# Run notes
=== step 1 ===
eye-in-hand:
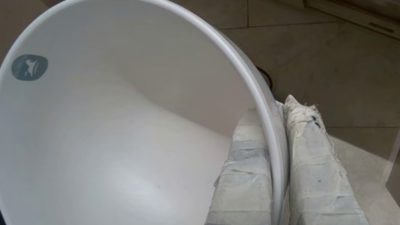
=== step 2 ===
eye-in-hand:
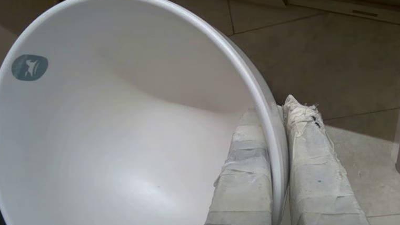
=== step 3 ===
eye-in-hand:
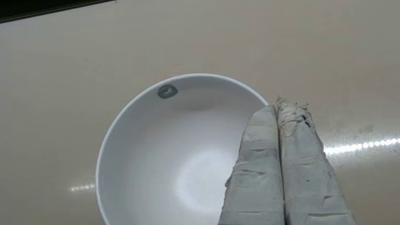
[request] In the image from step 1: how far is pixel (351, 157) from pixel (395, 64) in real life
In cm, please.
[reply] 32.3 cm.
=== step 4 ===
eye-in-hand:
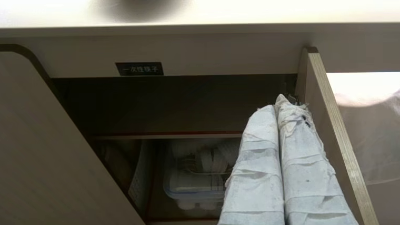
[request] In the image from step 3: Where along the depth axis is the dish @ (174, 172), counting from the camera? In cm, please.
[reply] 24.7 cm.
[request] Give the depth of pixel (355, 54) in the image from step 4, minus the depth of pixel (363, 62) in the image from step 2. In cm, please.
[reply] -55.0 cm.
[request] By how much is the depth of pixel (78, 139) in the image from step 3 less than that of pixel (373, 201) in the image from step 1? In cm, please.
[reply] 70.4 cm.
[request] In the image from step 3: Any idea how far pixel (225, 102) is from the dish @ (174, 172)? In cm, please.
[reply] 6.4 cm.
